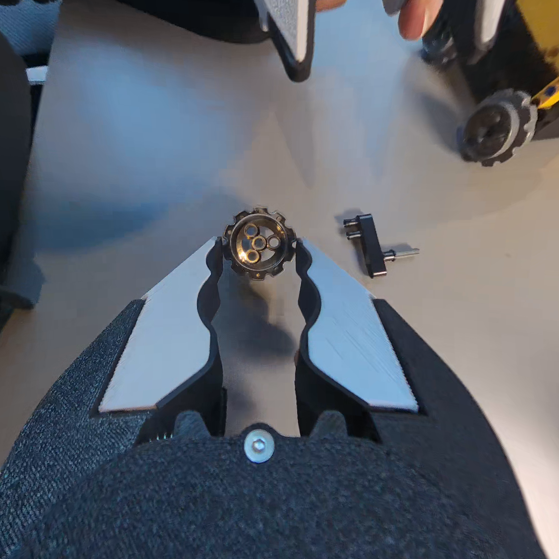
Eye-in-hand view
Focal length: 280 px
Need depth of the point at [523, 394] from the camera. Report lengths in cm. Looks like 16.0 centimetres.
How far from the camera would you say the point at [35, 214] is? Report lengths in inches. Somewhere near 6.5 inches.
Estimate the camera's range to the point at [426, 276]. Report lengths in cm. 17.0 centimetres or so.
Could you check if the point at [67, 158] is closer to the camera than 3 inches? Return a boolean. False
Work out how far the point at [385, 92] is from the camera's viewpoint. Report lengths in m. I'd say 0.191 metres.
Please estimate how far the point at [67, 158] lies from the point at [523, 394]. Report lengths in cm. roughly 30.8 centimetres
